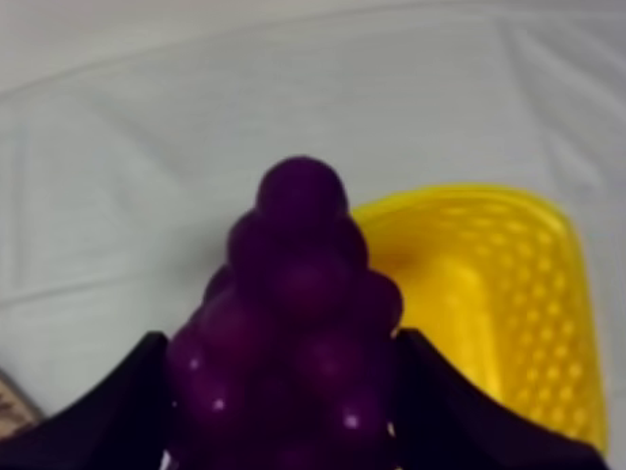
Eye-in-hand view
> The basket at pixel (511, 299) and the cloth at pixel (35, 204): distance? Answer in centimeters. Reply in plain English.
Roughly 38.3 cm.
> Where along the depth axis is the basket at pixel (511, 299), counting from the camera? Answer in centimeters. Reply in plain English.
Somewhere near 35.8 cm.
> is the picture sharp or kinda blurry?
it's pretty blurry, with soft edges all over.
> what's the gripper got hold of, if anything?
a bunch of purple grapes
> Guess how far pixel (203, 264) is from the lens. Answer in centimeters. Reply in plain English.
38.9 cm.
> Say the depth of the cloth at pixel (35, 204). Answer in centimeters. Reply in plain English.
That's 39.9 cm.
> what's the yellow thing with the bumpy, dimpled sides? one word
basket
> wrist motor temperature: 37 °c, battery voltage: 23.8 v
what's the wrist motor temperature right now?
the wrist motor is at 37 °c.
